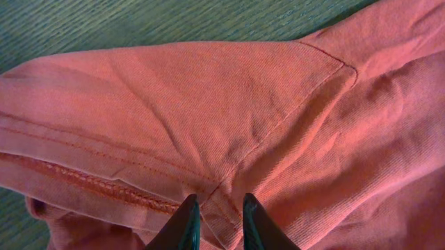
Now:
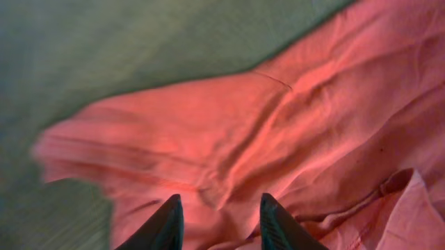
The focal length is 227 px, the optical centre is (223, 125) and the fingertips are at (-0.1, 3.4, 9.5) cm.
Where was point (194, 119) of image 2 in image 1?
[204, 103]
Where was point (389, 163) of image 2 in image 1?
out of view
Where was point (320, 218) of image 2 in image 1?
out of view
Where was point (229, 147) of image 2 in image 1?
[255, 150]
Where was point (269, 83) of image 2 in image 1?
[323, 61]
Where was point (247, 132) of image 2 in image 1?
[285, 130]
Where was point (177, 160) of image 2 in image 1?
[167, 163]
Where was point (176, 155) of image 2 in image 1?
[165, 154]
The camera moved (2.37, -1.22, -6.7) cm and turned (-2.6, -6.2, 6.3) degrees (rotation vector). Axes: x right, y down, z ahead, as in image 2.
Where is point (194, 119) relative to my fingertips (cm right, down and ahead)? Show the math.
Match in image 1: (204, 103)
Lens distortion: small
With the camera's turn undone = (204, 103) rotated by (2.6, 6.2, -6.3) degrees = (226, 94)
Shift in x = 226 − 194 = 32 px
Pixels from centre = 226 − 223 = 3 px
Depth = (focal length × move right − pixels from centre × move ahead) / shift = (227 × 2.37 − 3 × (-6.7)) / 32 = (537.99 − (-20.1)) / 32 = 558.09 / 32 = 17.4 cm
Right of the camera = (x − centre x) × depth / focal length = (194 − 223) × 17.4 / 227 = -2.2 cm
Down from the camera = (y − centre y) × depth / focal length = (119 − 125) × 17.4 / 227 = -0.5 cm
From the fingertips = (right, down, depth) − fingertips = (-2.2, -0.5, 17.4) − (-0.1, 3.4, 9.5) = (-2.1, -3.9, 7.9) cm
Is that point where the fingertips would close? no
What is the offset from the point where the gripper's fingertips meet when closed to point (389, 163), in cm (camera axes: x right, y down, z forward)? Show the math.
Match in image 1: out of view, so can't triangulate
Depth by eye ≈ 17.5 cm
Right of the camera ≈ 13.0 cm
Down from the camera ≈ 3.0 cm
From the fingertips = (right, down, depth) − fingertips = (13.0, 3.0, 17.5) − (-0.1, 3.4, 9.5) = (13.1, -0.4, 8.0) cm
Is that point where the fingertips would close? no
